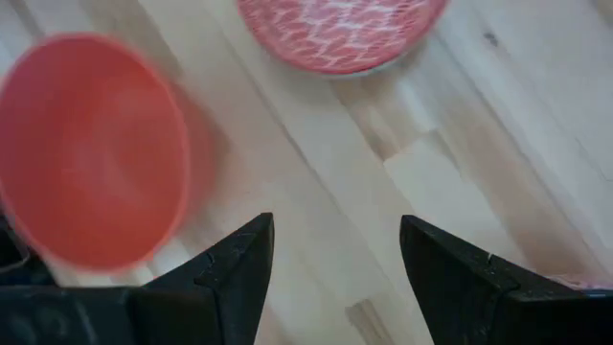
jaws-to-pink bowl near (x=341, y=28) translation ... 11 millimetres right, 76 millimetres up and 143 millimetres forward
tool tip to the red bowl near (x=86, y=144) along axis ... 144 millimetres
